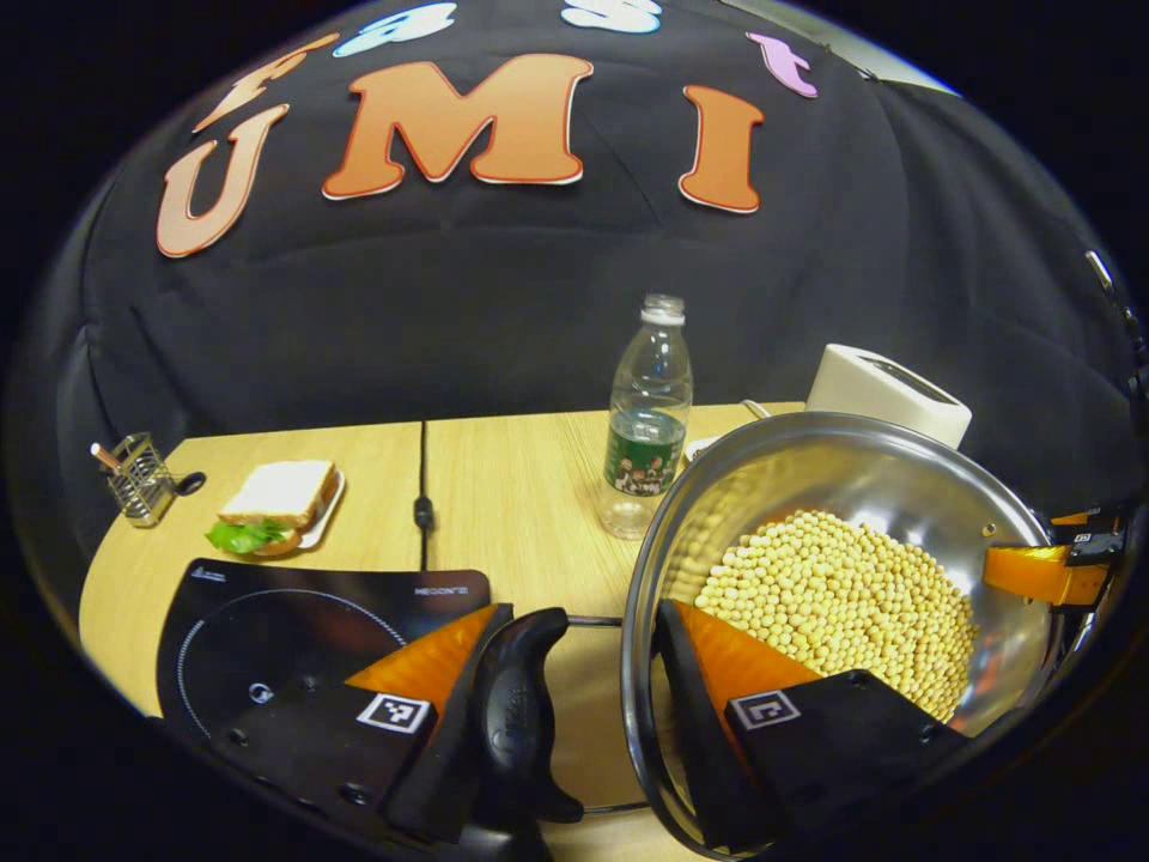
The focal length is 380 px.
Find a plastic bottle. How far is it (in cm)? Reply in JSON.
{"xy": [651, 384], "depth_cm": 26.9}
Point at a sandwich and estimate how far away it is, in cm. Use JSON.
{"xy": [268, 513], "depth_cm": 25.5}
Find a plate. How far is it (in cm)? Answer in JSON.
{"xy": [316, 528], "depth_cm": 28.9}
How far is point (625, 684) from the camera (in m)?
0.086
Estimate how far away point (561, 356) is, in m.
0.521
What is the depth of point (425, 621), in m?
0.197
